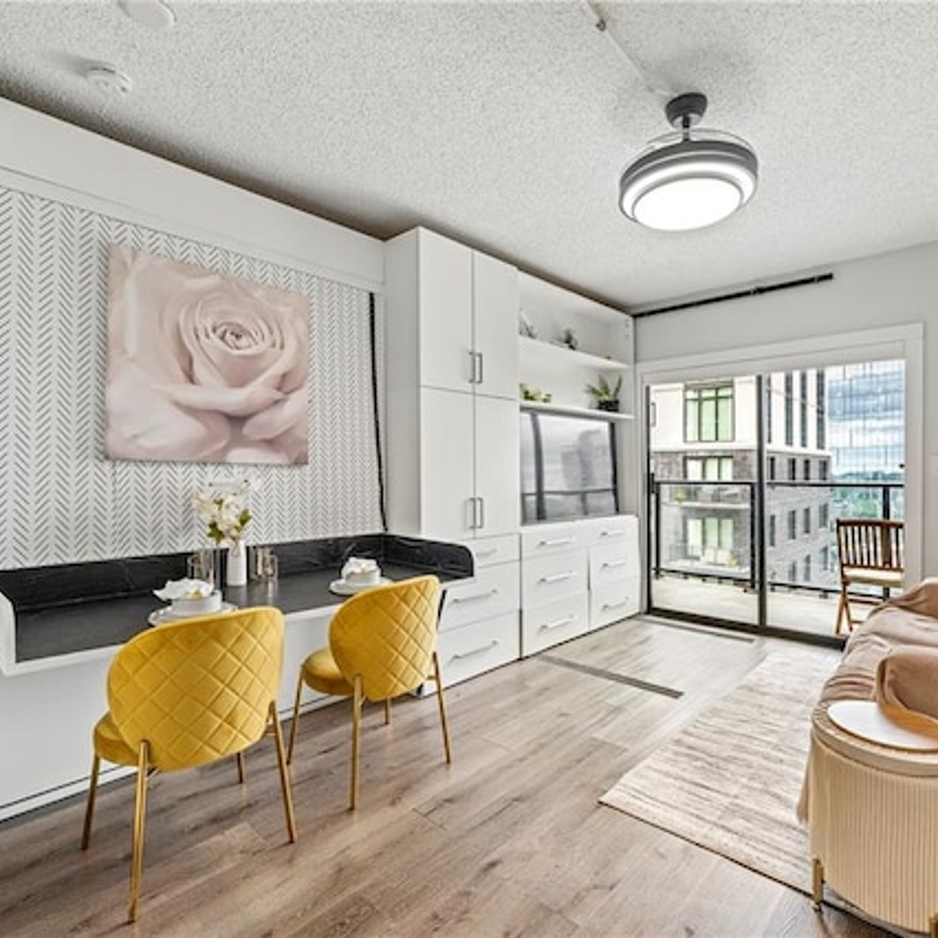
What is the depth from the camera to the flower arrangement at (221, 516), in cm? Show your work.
Edge pixels: (223, 479), (223, 546)
Actual size across the line of sight ~ 28.6 cm
Size in pixels = 546 - 479 = 67 px
Focal length ~ 570 px
Depth = focal length * actual size / size in pixels = 570 * 28.6 / 67 = 243.3 cm
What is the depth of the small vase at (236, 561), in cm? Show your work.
Edge pixels: (238, 540), (237, 586)
Actual size across the line of sight ~ 20.0 cm
Size in pixels = sqrt((238 - 237)**2 + (586 - 540)**2) = 46 px
Depth = focal length * actual size / size in pixels = 570 * 20.0 / 46 = 247.8 cm
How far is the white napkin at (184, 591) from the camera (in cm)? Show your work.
Edge pixels: (154, 592), (213, 587)
Actual size across the line of sight ~ 20.6 cm
Size in pixels = sqrt((213 - 154)**2 + (592 - 587)**2) = 59 px
Depth = focal length * actual size / size in pixels = 570 * 20.6 / 59 = 199.0 cm
